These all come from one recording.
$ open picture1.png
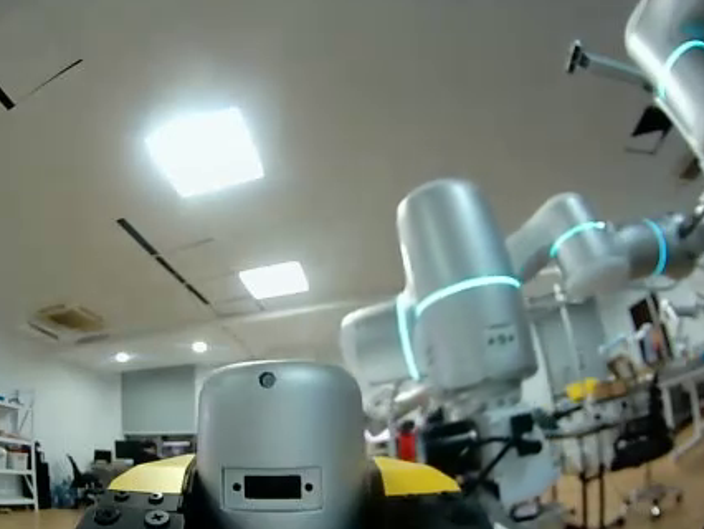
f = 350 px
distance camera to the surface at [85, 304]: 308 cm
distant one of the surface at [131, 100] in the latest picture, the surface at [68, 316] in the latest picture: the surface at [68, 316] in the latest picture
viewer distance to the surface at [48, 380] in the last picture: 344 cm
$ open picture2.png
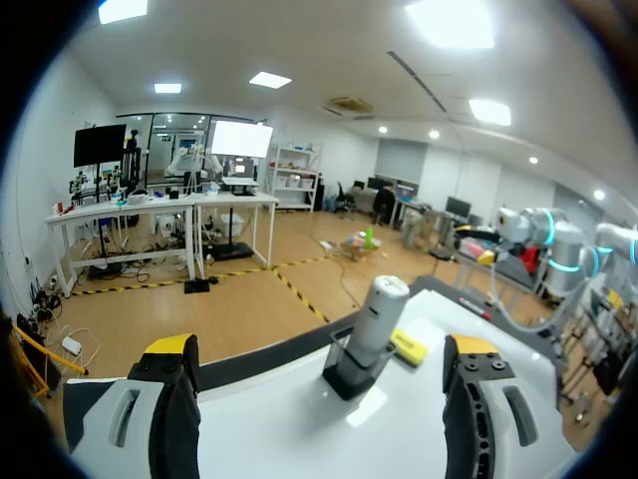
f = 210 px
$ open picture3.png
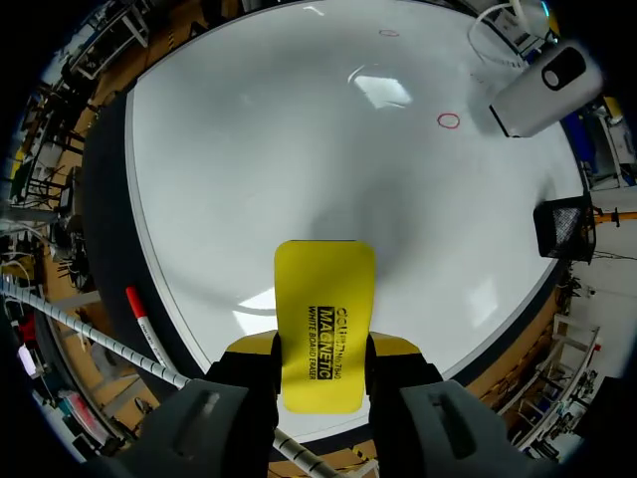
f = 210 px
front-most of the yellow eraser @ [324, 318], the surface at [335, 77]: the yellow eraser @ [324, 318]
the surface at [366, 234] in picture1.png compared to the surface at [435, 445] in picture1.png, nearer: the surface at [435, 445] in picture1.png
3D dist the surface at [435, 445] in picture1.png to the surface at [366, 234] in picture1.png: 292 cm
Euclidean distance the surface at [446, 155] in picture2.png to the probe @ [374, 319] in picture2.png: 512 cm
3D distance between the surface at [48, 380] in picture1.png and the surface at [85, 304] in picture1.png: 187 cm
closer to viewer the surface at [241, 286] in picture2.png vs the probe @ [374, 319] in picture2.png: the probe @ [374, 319] in picture2.png
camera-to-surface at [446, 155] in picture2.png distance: 395 cm
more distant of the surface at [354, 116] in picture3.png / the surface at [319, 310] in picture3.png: the surface at [354, 116] in picture3.png
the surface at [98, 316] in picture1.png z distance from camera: 335 cm
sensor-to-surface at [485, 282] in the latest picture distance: 18 cm
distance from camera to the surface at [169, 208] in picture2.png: 130 cm
